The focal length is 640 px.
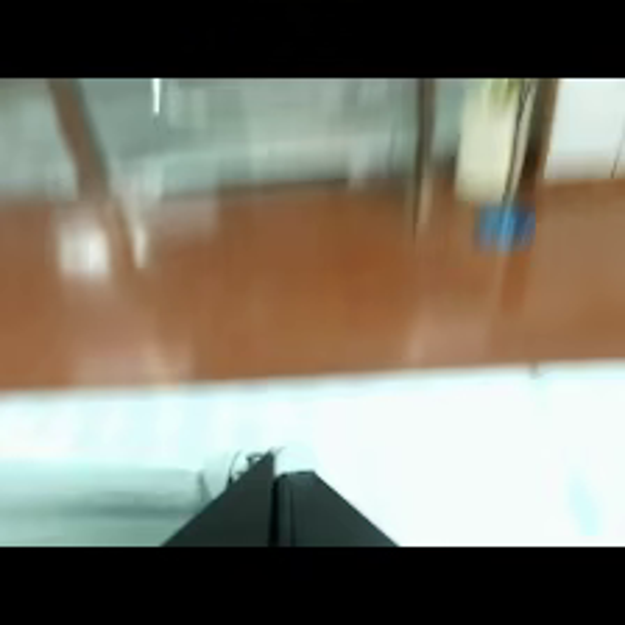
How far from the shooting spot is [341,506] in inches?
6.00

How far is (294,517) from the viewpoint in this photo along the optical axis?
156 millimetres

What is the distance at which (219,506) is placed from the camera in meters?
0.151

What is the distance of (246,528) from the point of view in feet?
0.459
